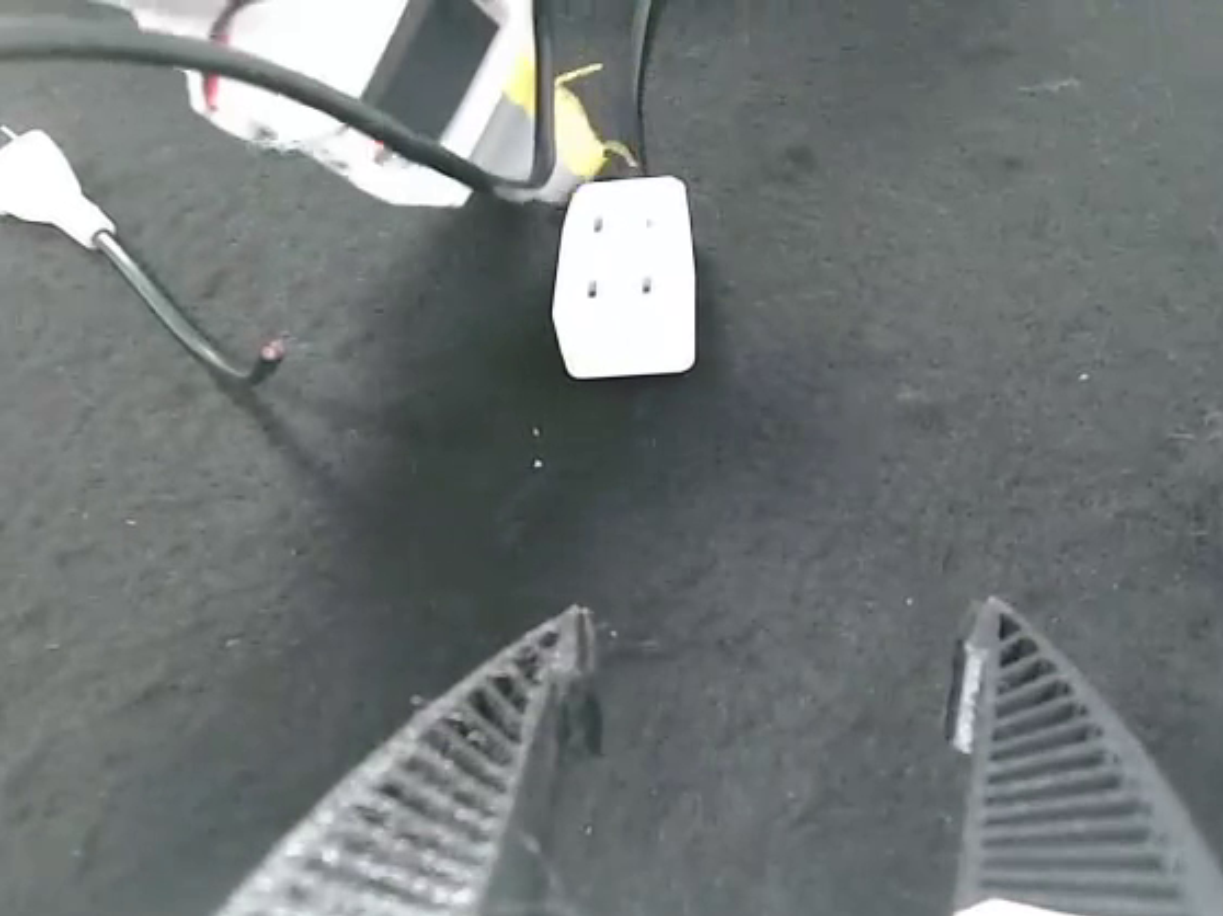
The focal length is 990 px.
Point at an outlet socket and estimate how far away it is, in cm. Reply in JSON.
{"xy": [625, 277], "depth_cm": 21.9}
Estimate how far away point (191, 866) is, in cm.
18.1
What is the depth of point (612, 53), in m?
0.29
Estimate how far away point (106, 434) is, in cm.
23.4
